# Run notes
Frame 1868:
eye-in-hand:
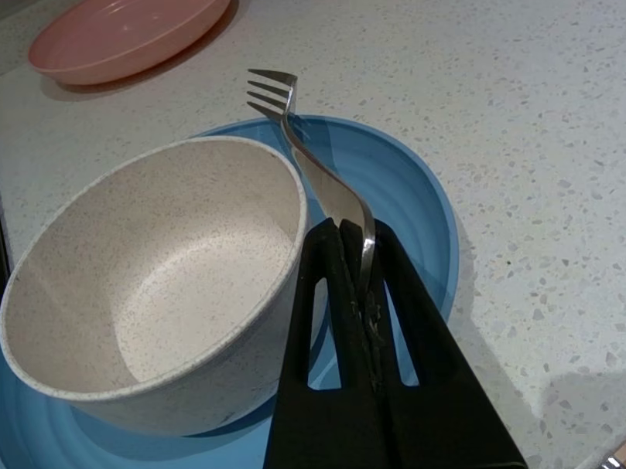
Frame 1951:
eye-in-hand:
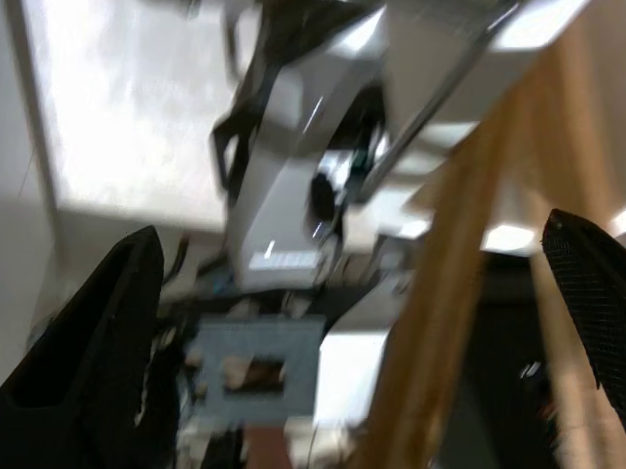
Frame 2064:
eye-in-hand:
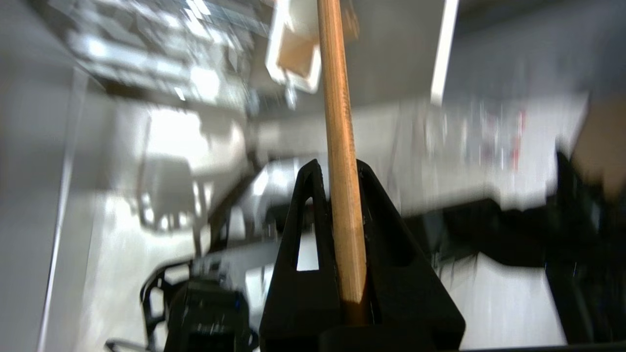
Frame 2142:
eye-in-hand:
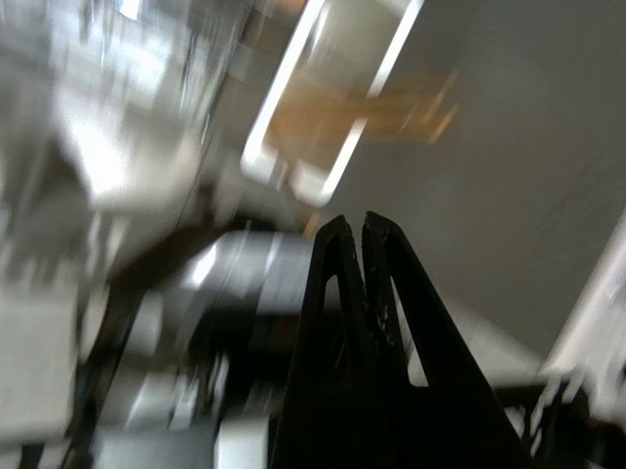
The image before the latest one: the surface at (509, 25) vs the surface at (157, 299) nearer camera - the surface at (157, 299)
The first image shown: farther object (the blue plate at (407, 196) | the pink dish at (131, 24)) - the pink dish
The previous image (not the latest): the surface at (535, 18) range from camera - 645 mm
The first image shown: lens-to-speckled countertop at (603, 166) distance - 216 mm
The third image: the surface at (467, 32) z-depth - 788 mm
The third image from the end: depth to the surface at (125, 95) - 834 mm
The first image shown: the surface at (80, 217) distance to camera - 206 mm
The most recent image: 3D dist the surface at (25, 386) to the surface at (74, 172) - 384 mm
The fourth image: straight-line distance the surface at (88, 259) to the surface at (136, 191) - 150 mm
